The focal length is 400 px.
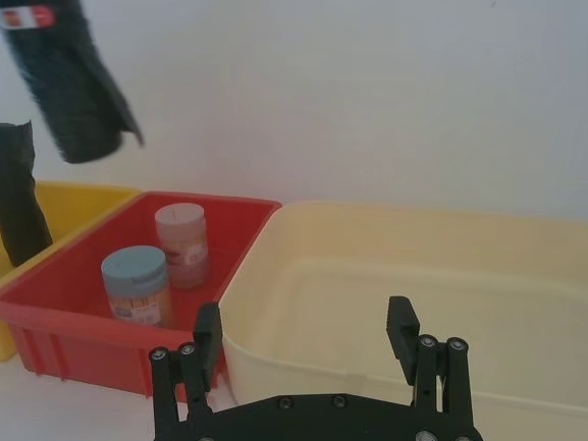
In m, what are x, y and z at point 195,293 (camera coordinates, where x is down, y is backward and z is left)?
(0.077, -0.422, 0.104)

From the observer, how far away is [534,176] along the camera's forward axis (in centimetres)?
47.7

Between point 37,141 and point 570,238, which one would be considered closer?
point 570,238

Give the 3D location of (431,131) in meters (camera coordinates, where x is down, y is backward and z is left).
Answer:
(-0.105, -0.476, -0.162)

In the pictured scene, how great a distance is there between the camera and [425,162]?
1.615 feet

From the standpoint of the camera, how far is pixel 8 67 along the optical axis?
1.775 ft

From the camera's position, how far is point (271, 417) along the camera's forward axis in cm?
10.6

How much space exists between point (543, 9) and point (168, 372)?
480mm

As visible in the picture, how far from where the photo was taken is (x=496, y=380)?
32.4 centimetres

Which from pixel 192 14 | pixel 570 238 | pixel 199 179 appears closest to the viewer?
pixel 570 238

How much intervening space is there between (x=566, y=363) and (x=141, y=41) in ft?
1.851

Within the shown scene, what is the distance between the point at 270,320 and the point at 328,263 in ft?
0.385

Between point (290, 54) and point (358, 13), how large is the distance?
0.086m

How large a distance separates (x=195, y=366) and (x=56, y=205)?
0.484 m

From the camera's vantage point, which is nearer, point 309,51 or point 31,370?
point 31,370

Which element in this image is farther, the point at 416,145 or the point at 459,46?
the point at 416,145

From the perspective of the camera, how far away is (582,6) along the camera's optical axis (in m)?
0.401

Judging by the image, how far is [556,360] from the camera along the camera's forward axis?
344 mm

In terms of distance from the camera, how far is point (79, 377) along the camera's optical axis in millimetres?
311

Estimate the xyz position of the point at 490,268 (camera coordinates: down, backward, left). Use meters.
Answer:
(0.053, -0.450, -0.219)

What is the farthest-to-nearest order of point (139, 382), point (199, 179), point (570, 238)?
point (199, 179) → point (570, 238) → point (139, 382)

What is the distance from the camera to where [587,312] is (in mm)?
402

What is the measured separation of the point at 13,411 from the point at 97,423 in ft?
0.218
